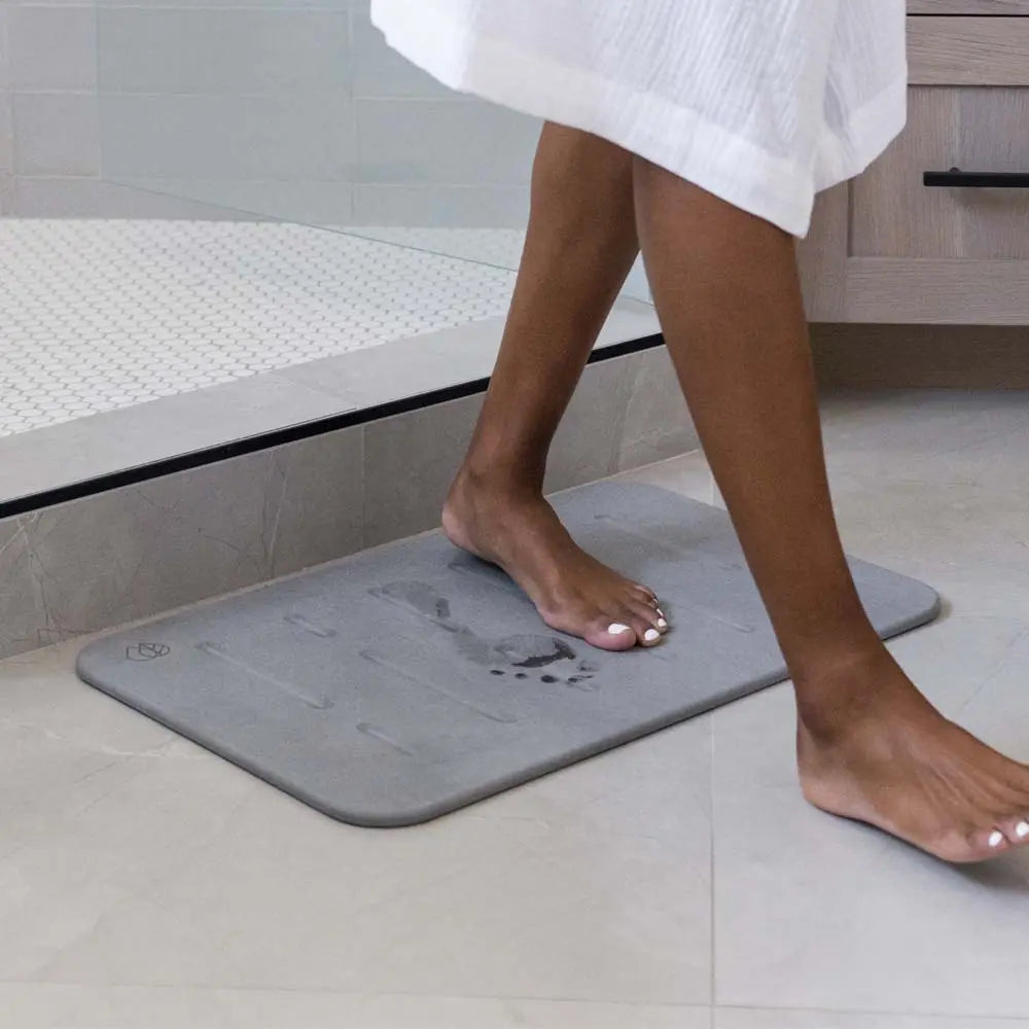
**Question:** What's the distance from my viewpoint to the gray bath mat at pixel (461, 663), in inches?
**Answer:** Approximately 81.4 in

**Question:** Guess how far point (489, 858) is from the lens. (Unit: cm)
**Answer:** Approximately 183.5 cm

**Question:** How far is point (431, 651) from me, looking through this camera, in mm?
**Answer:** Approximately 2086 mm

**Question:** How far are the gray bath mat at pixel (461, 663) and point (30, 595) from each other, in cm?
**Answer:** Approximately 33.6 cm

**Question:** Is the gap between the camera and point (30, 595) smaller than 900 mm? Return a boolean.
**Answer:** False

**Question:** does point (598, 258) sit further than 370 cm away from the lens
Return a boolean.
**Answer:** False

